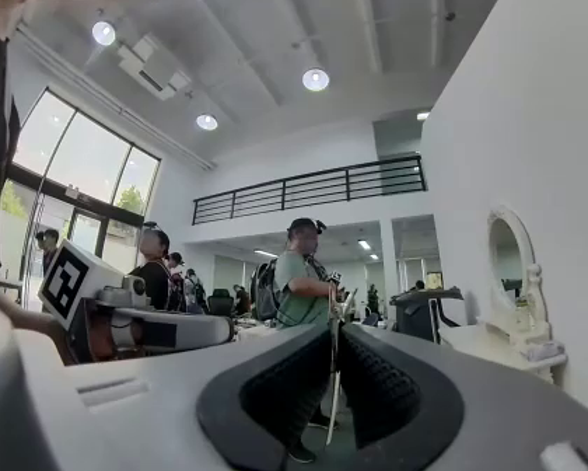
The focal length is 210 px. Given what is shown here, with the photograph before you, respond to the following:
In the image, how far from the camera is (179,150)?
18.614 feet

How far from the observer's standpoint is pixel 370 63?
3973mm

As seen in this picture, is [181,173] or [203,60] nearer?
[203,60]

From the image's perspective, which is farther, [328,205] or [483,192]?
[328,205]

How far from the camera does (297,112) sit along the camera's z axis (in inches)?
204.32

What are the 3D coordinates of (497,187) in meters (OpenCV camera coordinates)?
(1.340, -0.319, 0.983)

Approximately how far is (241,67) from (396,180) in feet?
14.484

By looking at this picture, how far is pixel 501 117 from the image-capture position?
759 mm

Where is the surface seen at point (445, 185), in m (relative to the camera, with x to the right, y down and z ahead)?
(1.920, -0.638, 2.210)

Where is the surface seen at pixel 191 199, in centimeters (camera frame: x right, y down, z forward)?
(-312.9, -103.9, 626.2)

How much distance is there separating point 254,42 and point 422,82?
13.223 ft

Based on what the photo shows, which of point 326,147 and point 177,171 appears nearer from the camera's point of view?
point 326,147

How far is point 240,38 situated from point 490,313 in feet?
19.739

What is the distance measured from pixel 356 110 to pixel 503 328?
5.161m

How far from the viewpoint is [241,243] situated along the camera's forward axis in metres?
5.870

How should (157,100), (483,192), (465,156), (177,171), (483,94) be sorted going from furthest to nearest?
(177,171) → (157,100) → (465,156) → (483,192) → (483,94)

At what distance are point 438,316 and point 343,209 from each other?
276.6cm

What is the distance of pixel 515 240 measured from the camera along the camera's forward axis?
0.835 m

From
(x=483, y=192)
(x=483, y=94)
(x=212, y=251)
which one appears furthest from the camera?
(x=212, y=251)

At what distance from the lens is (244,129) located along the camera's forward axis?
19.490ft

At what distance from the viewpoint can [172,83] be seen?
3.835 metres

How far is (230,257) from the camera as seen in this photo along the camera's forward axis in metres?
7.342

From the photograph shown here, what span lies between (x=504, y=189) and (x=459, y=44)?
16.283 ft
